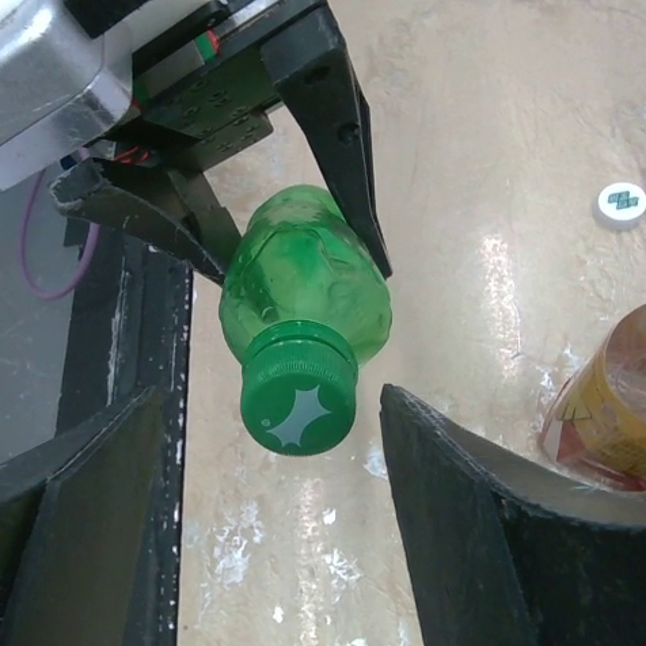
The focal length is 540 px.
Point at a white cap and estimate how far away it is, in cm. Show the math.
Pixel: (623, 202)
Edge pixels: (621, 182), (621, 230)
Apparent span = 230 - 182 = 48 px
Physical span ~ 3.2 cm
Depth = focal length * physical span / apparent span = 540 * 3.2 / 48 = 36.0 cm
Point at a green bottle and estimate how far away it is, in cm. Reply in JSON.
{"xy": [307, 315], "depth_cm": 16.1}
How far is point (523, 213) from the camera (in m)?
0.38
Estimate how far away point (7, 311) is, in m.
0.48
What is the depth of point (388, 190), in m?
0.42
